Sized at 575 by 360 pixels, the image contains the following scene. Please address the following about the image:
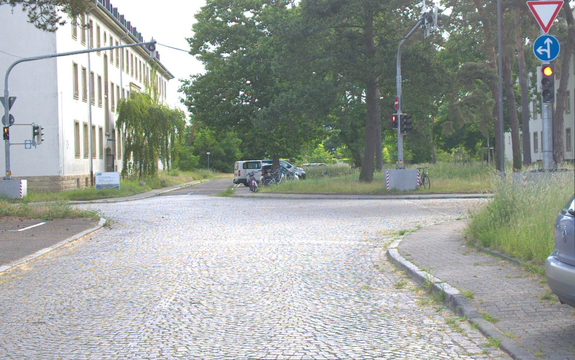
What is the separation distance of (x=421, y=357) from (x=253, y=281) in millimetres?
5297

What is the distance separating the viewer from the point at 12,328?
9965 mm

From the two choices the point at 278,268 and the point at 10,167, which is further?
the point at 10,167

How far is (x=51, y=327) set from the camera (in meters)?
9.94

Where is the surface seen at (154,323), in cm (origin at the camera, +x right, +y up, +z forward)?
(-127, -142, 999)

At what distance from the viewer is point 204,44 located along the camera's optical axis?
64.6 meters

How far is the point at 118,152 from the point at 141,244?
5449 centimetres

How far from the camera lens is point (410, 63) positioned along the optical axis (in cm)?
4766

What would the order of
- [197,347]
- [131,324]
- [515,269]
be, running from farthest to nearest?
[515,269] > [131,324] > [197,347]

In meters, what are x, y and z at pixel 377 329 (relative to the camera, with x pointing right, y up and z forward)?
(0.84, -1.40, 9.41)

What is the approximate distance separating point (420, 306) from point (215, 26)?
54.2m

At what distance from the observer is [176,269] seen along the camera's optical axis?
15.0 m

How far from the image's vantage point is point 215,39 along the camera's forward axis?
65.4 metres

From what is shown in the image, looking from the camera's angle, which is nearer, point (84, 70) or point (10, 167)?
point (10, 167)

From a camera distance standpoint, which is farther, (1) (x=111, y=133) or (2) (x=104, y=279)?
(1) (x=111, y=133)

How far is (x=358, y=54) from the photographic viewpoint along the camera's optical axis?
49.6m

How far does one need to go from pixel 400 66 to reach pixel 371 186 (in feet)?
20.3

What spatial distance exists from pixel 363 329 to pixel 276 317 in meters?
1.25

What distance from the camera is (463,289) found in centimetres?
1156

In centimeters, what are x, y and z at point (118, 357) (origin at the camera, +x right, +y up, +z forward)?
(-134, -144, 825)

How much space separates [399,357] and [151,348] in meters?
2.11

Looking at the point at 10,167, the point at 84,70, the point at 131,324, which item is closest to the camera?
the point at 131,324

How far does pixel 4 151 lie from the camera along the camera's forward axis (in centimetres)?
5596
